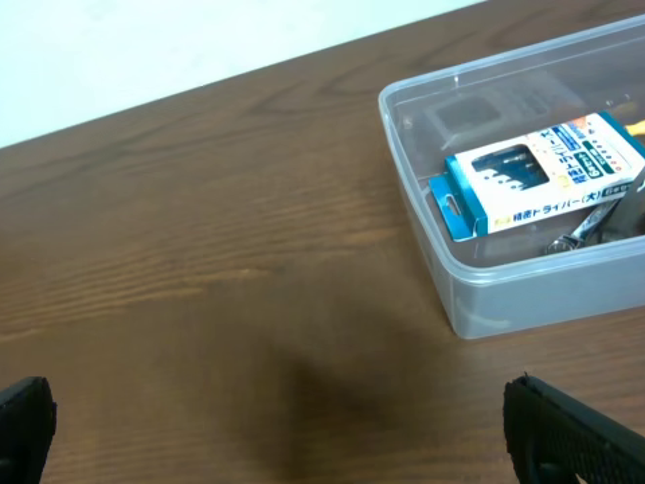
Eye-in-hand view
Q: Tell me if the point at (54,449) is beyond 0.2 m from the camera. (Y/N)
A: N.
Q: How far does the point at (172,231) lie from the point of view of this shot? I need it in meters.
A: 0.432 m.
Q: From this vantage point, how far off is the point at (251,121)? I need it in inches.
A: 20.7 in.
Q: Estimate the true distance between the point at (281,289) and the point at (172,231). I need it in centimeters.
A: 14.4 cm.
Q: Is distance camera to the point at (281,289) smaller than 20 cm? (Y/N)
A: N.
